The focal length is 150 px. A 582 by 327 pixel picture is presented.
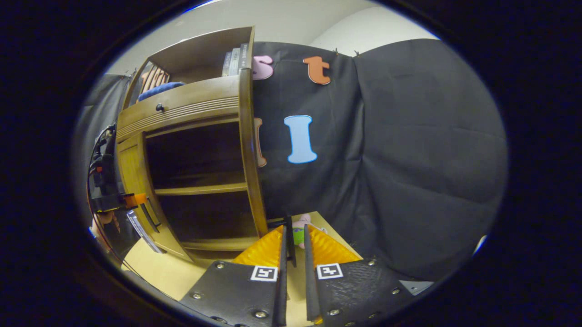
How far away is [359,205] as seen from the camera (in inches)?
39.92

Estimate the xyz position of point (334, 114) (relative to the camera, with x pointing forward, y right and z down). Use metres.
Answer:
(0.841, 0.282, -0.382)

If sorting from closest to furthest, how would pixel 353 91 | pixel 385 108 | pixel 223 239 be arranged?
pixel 223 239 < pixel 385 108 < pixel 353 91

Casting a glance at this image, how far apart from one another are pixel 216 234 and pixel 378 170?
38.80 inches

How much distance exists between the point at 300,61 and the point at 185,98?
82.3 cm

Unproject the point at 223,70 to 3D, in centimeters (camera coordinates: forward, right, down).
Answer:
(40.3, -26.7, -43.3)

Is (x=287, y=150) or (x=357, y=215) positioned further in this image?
(x=357, y=215)

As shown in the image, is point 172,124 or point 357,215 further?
point 357,215

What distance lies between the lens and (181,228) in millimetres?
489

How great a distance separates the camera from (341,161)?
0.917m

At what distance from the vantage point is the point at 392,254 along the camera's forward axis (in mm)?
661

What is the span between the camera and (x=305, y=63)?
73.9cm

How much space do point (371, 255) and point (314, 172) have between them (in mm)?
948

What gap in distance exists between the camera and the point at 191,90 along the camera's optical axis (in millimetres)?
281

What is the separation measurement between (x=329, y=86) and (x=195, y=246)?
1.238 m

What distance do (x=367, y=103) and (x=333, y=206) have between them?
0.854m

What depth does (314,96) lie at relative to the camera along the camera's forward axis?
80.1 centimetres

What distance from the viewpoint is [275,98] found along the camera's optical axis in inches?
29.81

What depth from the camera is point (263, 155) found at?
801 mm

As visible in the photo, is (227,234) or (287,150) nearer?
(227,234)

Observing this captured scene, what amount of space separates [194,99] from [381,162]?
987mm

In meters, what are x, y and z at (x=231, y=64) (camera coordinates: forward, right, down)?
(0.398, -0.232, -0.459)

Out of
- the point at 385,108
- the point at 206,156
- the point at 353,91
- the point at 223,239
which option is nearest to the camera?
the point at 223,239
